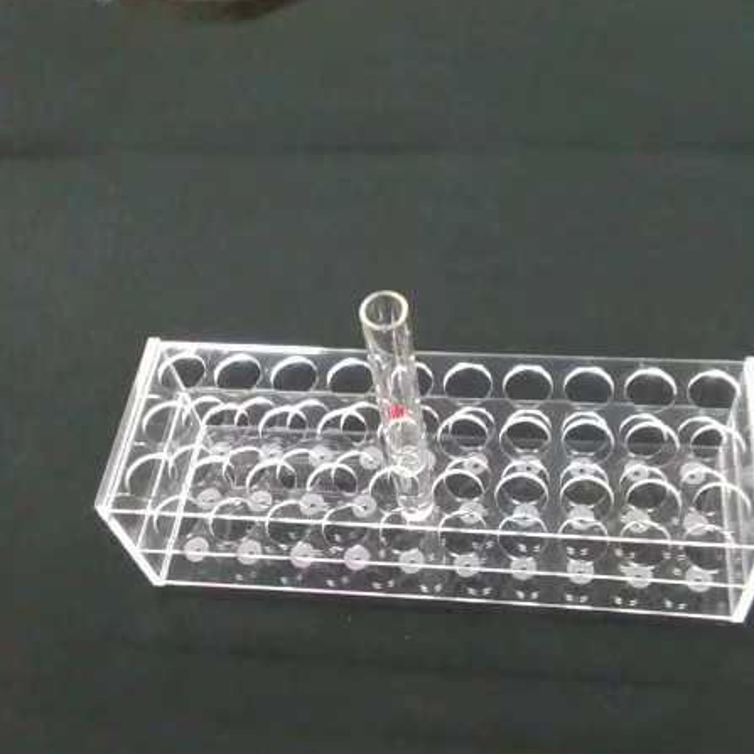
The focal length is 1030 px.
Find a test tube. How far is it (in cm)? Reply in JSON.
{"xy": [382, 312], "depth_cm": 34.5}
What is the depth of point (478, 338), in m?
0.51
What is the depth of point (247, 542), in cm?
45.1
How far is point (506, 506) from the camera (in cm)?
42.2
